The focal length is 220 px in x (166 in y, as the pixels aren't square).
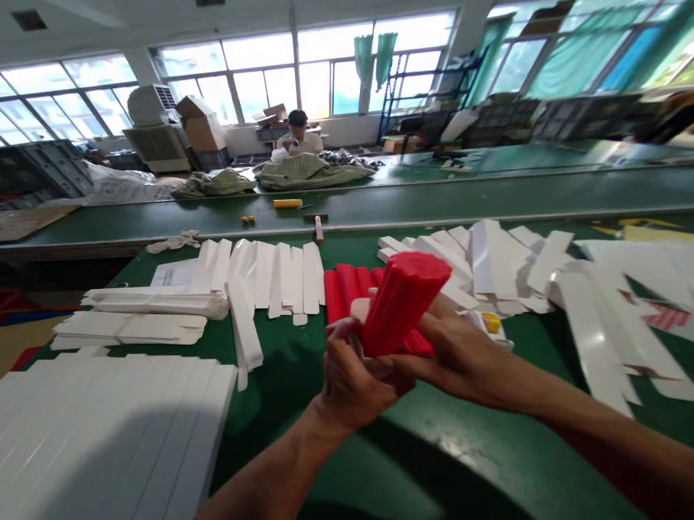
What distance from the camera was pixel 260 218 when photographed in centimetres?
116.9

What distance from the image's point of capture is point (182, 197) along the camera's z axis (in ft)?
4.42

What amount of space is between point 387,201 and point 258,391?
1.58m

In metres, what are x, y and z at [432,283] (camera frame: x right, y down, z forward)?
(0.050, 0.019, 0.153)

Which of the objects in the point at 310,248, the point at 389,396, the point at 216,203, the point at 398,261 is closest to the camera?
the point at 398,261

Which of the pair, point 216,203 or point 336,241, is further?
point 216,203

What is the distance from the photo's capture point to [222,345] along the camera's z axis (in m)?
0.51

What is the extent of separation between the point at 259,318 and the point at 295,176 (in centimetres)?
129.8

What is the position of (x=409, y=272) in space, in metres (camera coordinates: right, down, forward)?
(0.037, 0.010, 0.151)

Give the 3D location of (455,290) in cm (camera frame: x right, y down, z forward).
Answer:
(29.0, 11.3, 71.6)

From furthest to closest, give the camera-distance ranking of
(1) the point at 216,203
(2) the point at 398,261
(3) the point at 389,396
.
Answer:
1. (1) the point at 216,203
2. (3) the point at 389,396
3. (2) the point at 398,261

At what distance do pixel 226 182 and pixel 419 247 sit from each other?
49.84 inches

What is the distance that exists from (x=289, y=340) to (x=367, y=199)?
1.37 m

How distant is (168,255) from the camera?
812 mm

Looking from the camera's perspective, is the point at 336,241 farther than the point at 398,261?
Yes

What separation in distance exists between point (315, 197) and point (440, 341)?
54.36 inches

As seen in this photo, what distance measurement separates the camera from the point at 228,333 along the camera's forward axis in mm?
553

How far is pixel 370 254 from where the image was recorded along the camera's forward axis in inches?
34.85

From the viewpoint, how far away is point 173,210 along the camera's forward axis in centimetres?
126.4

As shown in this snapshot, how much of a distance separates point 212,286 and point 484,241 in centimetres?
86.4

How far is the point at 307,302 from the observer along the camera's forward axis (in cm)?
64.6

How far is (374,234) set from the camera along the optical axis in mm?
1030
